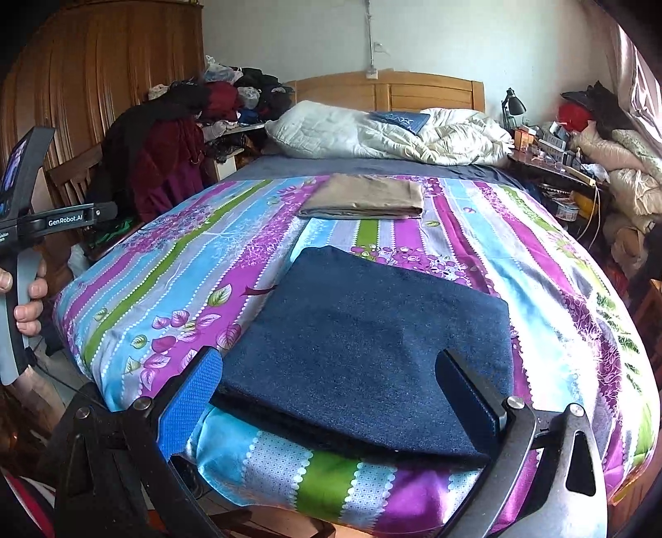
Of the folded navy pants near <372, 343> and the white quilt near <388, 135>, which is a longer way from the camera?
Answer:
the white quilt
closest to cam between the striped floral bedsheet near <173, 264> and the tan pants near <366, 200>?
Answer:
the striped floral bedsheet
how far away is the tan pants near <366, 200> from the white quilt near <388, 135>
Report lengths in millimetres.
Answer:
approx. 765 millimeters
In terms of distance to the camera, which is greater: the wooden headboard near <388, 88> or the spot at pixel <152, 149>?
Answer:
the wooden headboard near <388, 88>
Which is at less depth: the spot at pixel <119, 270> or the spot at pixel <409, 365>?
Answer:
the spot at pixel <409, 365>
